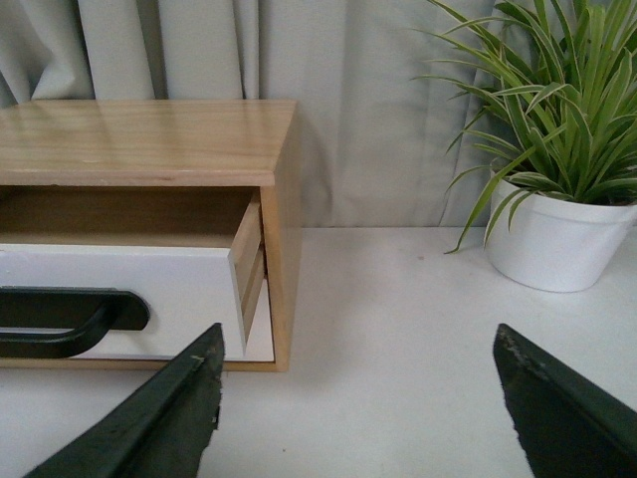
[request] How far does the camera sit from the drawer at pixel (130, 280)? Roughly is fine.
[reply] about 22 centimeters
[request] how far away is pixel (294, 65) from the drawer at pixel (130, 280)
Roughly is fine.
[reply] about 38 centimeters
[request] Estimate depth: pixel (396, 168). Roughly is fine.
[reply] about 59 centimeters
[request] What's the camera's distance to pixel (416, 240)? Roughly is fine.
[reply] about 61 centimeters
